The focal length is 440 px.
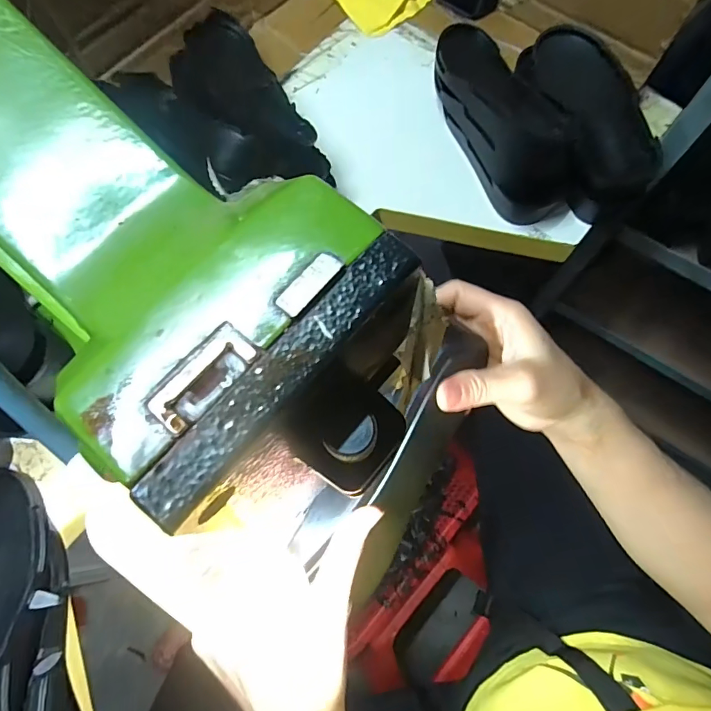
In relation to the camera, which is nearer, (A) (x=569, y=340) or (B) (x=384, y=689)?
(B) (x=384, y=689)

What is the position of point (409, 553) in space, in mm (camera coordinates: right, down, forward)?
(115, 419, 940)

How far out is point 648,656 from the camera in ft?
1.287

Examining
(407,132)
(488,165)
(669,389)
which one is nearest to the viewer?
(488,165)

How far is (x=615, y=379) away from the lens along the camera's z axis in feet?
3.383

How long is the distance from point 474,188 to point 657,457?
1.174 ft

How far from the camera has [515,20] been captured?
61.0cm

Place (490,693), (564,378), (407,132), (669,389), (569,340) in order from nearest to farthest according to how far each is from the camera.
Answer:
(564,378)
(490,693)
(407,132)
(669,389)
(569,340)

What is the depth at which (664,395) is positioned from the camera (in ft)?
3.129

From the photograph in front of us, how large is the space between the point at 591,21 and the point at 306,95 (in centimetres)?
36.3

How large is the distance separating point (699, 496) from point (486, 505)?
0.301 metres

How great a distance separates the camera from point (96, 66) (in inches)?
19.79

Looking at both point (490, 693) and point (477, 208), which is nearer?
point (490, 693)

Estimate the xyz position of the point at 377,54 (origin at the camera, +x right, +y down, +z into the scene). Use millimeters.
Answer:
(30, -410, 605)

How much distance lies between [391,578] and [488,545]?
16.54 inches

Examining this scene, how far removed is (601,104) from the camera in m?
0.490

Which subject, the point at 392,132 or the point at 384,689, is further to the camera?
the point at 384,689

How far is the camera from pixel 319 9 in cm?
62.9

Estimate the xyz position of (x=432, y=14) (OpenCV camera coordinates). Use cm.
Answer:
(11.1, -48.8, 63.6)

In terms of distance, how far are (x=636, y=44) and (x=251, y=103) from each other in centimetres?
46.1

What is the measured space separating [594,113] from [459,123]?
0.145 metres

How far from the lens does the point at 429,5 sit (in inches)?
25.22

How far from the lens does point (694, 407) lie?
91.7 centimetres
